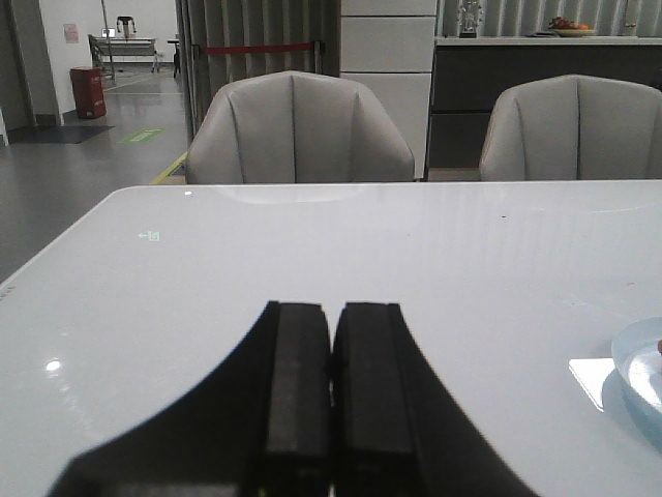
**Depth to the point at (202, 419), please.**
The depth is 2.9 in.

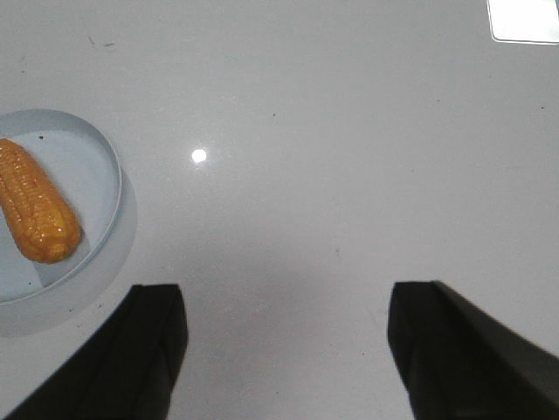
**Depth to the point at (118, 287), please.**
The depth is 14.1 in.

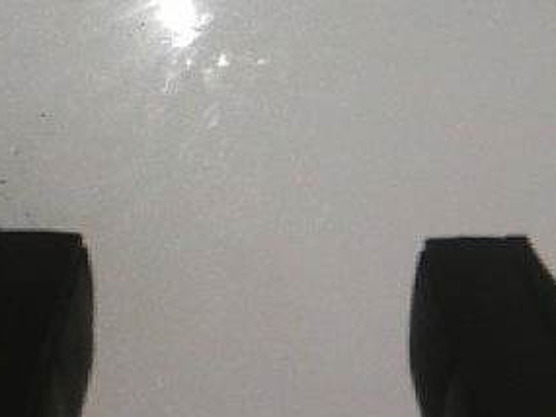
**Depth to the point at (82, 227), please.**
The depth is 13.6 in.

